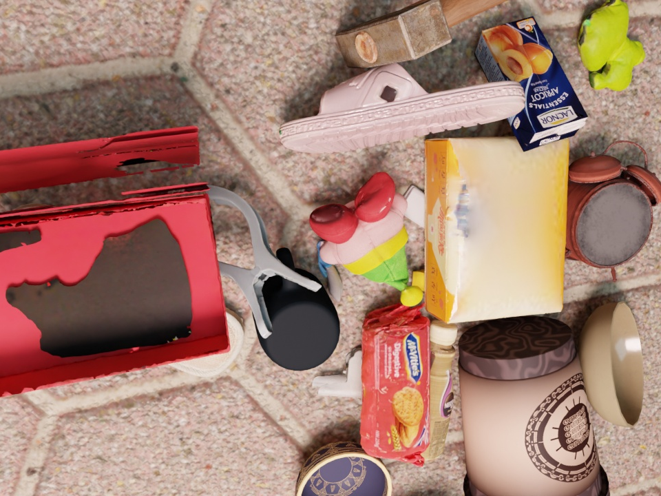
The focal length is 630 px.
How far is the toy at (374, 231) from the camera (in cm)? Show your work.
Endpoints: (378, 172), (408, 306)
Actual size: about 14.6 cm
Size in pixels = sqrt((408 - 378)^2 + (306 - 172)^2) = 137 px
Depth = focal length * actual size / size in pixels = 630 * 14.6 / 137 = 67.1 cm
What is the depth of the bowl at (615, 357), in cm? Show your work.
Endpoints: (606, 303), (622, 426)
Actual size: about 15.4 cm
Size in pixels = sqrt((622 - 606)^2 + (426 - 303)^2) = 124 px
Depth = focal length * actual size / size in pixels = 630 * 15.4 / 124 = 78.2 cm
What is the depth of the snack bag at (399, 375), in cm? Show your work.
Endpoints: (396, 303), (394, 459)
Actual size: about 17.4 cm
Size in pixels = sqrt((396 - 394)^2 + (459 - 303)^2) = 156 px
Depth = focal length * actual size / size in pixels = 630 * 17.4 / 156 = 70.3 cm
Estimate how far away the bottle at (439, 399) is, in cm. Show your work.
Endpoints: (441, 321), (433, 460)
Actual size: about 16.6 cm
Size in pixels = sqrt((441 - 433)^2 + (460 - 321)^2) = 139 px
Depth = focal length * actual size / size in pixels = 630 * 16.6 / 139 = 75.2 cm
